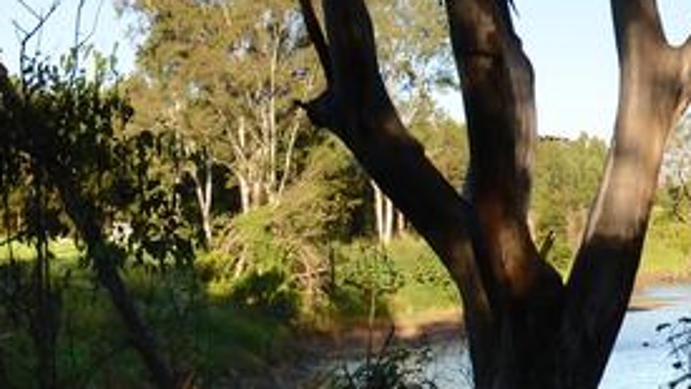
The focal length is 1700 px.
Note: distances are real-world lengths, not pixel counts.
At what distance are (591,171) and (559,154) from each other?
48.6 inches

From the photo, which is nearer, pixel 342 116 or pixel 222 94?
pixel 342 116

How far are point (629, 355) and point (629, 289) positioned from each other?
12813 millimetres

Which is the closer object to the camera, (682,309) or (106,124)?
(106,124)

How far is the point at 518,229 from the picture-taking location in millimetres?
5634

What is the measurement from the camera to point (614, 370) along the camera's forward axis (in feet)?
52.8

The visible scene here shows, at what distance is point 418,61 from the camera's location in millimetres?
32046

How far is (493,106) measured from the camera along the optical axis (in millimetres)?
5505

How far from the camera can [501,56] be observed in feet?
18.2

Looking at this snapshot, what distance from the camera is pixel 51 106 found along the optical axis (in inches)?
200

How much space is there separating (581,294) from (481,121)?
2.19 feet

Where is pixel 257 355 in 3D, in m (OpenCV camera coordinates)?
(-1.13, 2.07, 21.86)

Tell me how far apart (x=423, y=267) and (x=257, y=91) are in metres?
4.67

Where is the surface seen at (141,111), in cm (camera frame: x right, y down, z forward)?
(-338, -138, 2822)

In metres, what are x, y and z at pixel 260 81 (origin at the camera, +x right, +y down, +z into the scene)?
(-1.48, -1.95, 29.47)

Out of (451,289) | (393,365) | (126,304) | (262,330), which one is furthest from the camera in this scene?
(451,289)

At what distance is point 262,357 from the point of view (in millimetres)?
21940

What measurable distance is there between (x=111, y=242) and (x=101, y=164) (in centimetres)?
35

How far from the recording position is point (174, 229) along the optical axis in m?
5.30

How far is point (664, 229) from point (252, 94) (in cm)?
891

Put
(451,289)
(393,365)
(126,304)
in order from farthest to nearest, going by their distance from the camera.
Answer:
(451,289) → (393,365) → (126,304)

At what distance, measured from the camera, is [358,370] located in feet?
19.7
